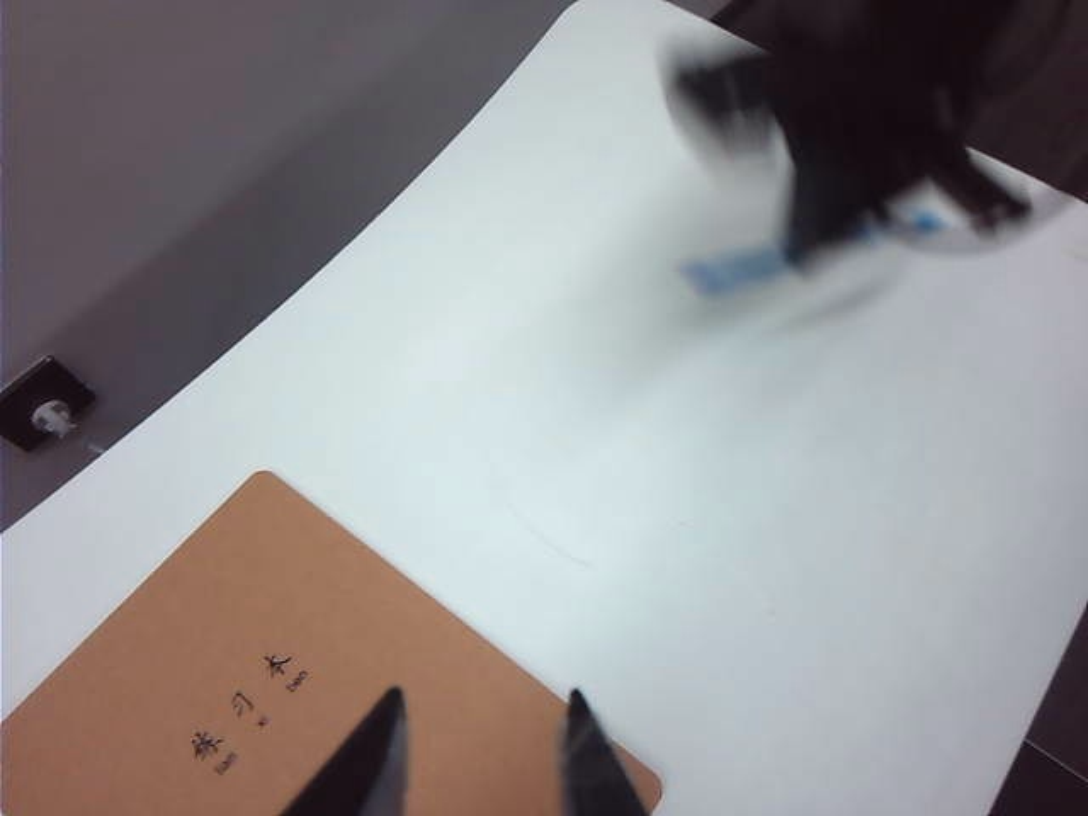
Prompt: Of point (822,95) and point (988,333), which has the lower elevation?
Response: point (988,333)

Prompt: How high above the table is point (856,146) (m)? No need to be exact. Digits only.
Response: 0.14

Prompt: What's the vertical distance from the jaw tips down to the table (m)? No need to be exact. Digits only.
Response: 0.28

